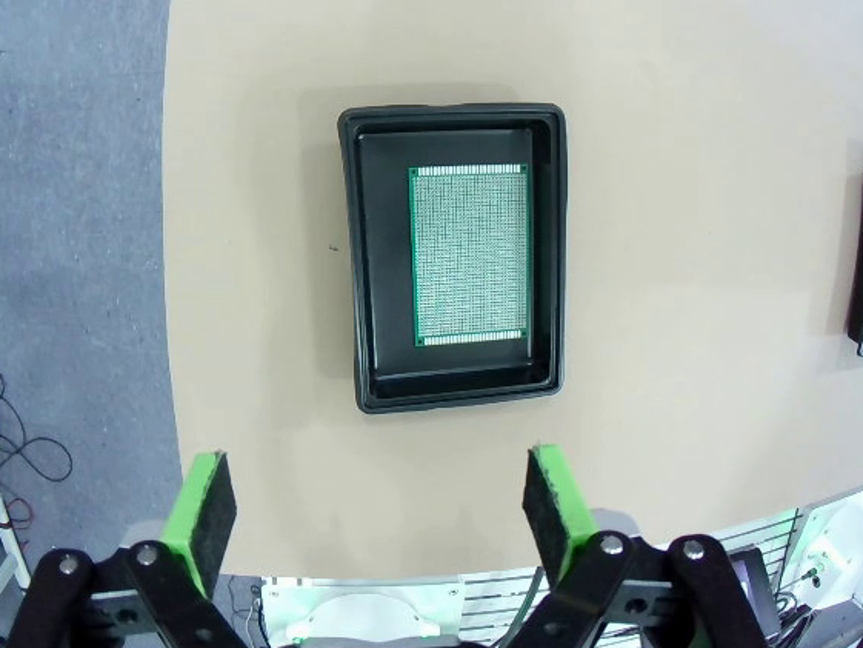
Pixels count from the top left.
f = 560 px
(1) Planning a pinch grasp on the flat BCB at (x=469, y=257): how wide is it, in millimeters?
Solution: Somewhere near 78 mm.
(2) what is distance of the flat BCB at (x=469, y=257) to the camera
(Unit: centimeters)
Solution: The camera is 36.0 cm from the flat BCB at (x=469, y=257).
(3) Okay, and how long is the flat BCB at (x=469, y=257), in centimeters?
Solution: Probably 11.9 cm.
